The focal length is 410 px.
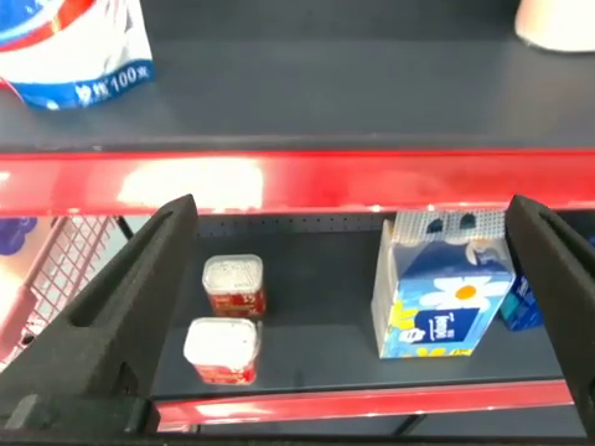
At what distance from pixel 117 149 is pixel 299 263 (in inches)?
19.14

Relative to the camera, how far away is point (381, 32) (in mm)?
358

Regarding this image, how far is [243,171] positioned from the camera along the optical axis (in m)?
0.256

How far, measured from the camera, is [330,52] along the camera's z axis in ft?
1.097

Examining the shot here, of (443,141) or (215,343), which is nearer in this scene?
(443,141)

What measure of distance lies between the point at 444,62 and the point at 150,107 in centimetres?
22.7

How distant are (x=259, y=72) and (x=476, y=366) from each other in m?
0.509

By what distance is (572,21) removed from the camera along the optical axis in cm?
31.3

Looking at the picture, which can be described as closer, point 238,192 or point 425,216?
point 238,192

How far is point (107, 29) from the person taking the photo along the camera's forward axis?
26.6 centimetres

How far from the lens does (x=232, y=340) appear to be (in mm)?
537

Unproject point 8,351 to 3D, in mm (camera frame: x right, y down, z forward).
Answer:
(-297, 132, 432)

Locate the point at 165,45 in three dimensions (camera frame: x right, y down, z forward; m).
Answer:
(-0.111, -0.150, 0.348)

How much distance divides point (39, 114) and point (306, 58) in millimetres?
197

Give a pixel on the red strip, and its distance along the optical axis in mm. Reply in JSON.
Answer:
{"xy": [420, 180], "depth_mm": 256}

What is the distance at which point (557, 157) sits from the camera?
0.828ft

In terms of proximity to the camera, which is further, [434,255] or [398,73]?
[434,255]

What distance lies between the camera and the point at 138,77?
303mm
